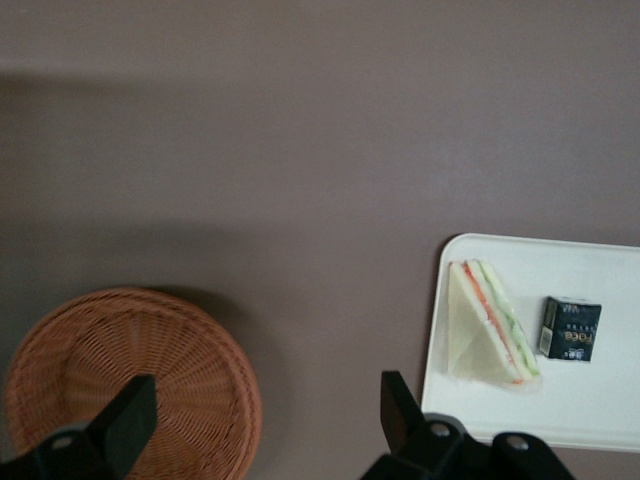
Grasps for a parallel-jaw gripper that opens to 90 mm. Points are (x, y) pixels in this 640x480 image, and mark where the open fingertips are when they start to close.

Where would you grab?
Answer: [[544, 359], [563, 292]]

